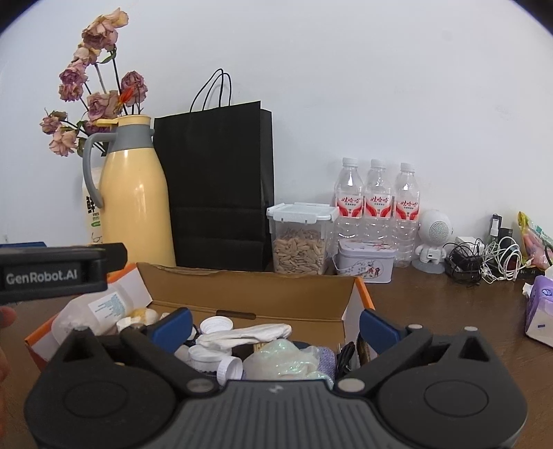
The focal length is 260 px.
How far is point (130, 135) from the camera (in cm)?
35.6
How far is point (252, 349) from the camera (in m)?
0.228
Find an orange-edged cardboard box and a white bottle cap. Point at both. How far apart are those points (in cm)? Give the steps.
Orange-edged cardboard box: pixel (321, 307), depth ~ 33.5 cm
White bottle cap: pixel (210, 325), depth ~ 30.0 cm
Difference in the image plane ~ 14.2 cm
Depth difference = 33.5 - 30.0 = 3.5 cm
Total distance = sqrt(difference in the image plane**2 + depth difference**2) = sqrt(14.2**2 + 3.5**2) = 14.6 cm
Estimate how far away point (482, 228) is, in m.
0.501
